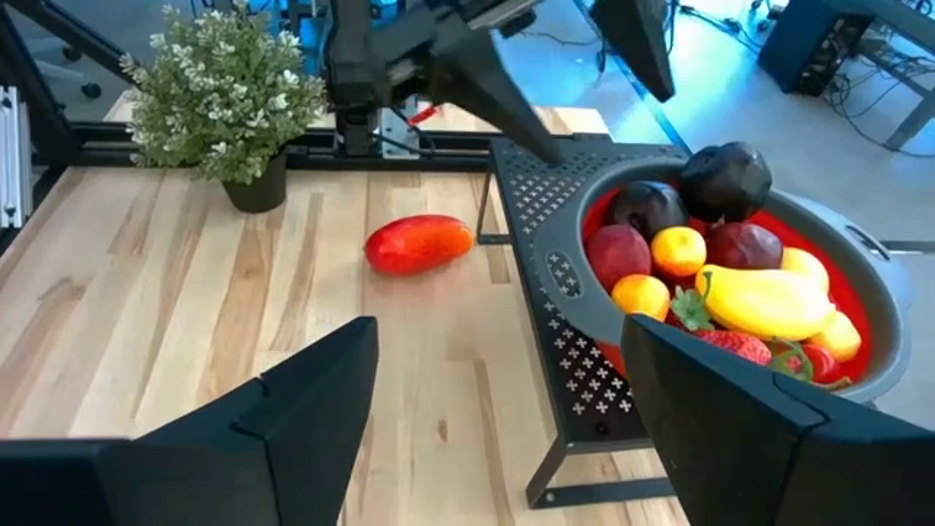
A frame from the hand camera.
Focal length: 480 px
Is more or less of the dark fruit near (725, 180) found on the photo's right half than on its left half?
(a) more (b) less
(a)
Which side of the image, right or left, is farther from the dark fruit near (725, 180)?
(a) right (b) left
(b)
